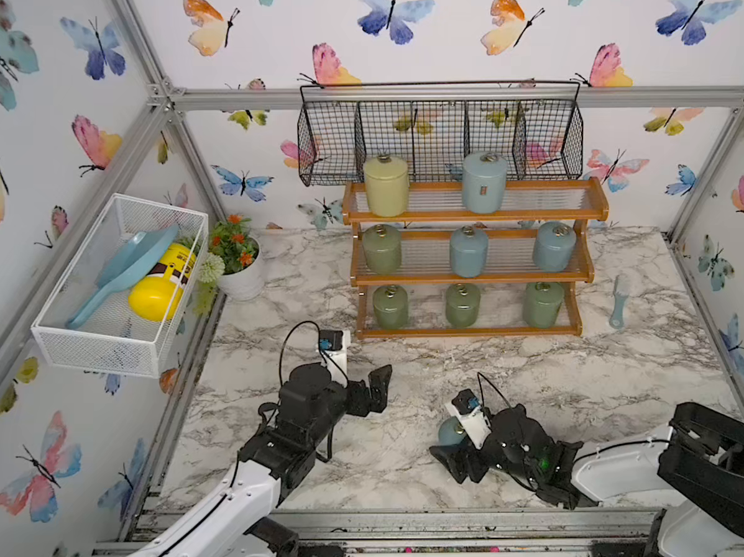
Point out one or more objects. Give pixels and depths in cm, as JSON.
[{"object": "yellow tea canister", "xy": [387, 176], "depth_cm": 80.9}, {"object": "blue canister", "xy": [468, 244], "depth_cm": 91.4}, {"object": "potted flower plant", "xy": [233, 264], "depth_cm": 103.3}, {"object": "yellow toy bottle", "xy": [159, 293], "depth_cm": 71.3}, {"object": "blue canister", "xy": [553, 244], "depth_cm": 91.6}, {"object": "wooden three-tier shelf", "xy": [443, 258], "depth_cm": 96.1}]
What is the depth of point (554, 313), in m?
1.012
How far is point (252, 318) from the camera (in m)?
1.087
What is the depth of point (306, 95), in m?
0.942
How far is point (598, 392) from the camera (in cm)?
96.3
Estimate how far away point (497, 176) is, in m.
0.822
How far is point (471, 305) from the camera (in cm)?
99.9
